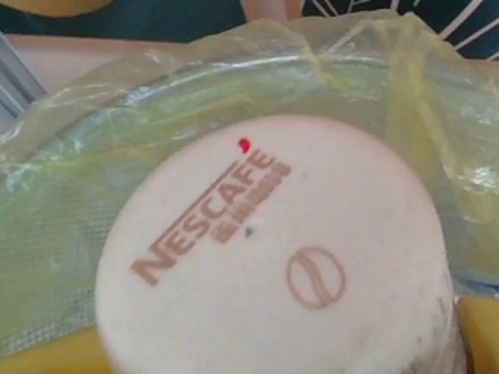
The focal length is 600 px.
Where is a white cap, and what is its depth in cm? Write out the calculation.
Position in the image: (276, 294)
Endpoints: (96, 295), (450, 290)
Apparent size = sqrt((450 - 96)^2 + (295 - 290)^2) = 354 px
True size ≈ 3.6 cm
Depth = focal length * true size / apparent size = 600 * 3.6 / 354 = 6.1 cm
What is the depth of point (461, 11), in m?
0.39
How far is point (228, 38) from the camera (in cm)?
22.8
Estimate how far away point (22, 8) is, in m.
0.46
